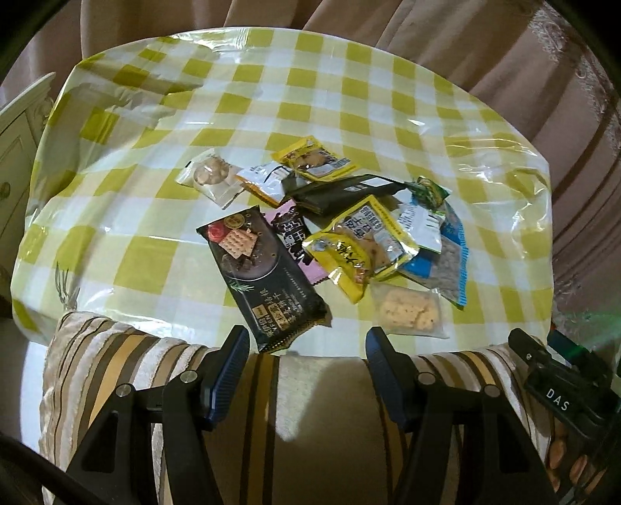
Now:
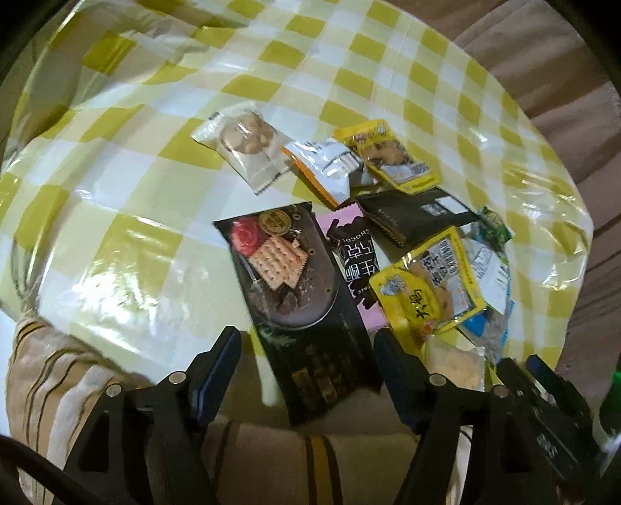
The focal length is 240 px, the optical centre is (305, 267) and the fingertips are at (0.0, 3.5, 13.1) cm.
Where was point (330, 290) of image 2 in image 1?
[275, 254]
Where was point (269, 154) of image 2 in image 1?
[228, 181]
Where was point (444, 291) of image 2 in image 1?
[371, 242]
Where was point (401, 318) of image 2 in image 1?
[336, 267]
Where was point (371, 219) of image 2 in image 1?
[299, 205]
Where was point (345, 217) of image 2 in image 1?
[284, 209]
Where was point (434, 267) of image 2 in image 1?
[357, 226]
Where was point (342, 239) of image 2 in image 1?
[280, 223]
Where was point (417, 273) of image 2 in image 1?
[340, 232]
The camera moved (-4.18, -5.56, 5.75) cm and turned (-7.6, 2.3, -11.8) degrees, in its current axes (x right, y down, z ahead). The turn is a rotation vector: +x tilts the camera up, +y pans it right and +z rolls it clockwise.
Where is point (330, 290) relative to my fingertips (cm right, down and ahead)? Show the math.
Same point in image 1: (275, 254)
Lens distortion: small
With the camera's turn undone = (275, 254) rotated by (7.6, -2.3, 11.8) degrees = (271, 215)
Disparity in y = 215 - 290 = -75 px
Pixels from centre = 215 - 267 = -52 px
Depth = (focal length × move down - pixels from centre × move ahead) / disparity = (240 × (-5.56) - (-52) × 5.75) / (-75) = (-1334.4 - (-299)) / (-75) = -1035.4 / (-75) = 13.8 cm
Right of the camera = (x - centre x) × depth / focal length = (330 - 305) × 13.8 / 240 = 1.4 cm
Down from the camera = (y - centre y) × depth / focal length = (290 - 267) × 13.8 / 240 = 1.3 cm
From the fingertips = (right, down, depth) - fingertips = (1.4, 1.3, 13.8) - (0.0, 3.5, 13.1) = (1.4, -2.2, 0.7) cm
If I closed now, would that point be between the fingertips? no
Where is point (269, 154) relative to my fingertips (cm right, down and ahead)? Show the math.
Same point in image 1: (228, 181)
Lens distortion: too large to triangulate
Depth ≈ 16.2 cm
Right of the camera ≈ -2.7 cm
Down from the camera ≈ -8.4 cm
From the fingertips = (right, down, depth) - fingertips = (-2.7, -8.4, 16.2) - (0.0, 3.5, 13.1) = (-2.7, -11.9, 3.1) cm
If I closed now, would that point be between the fingertips? no
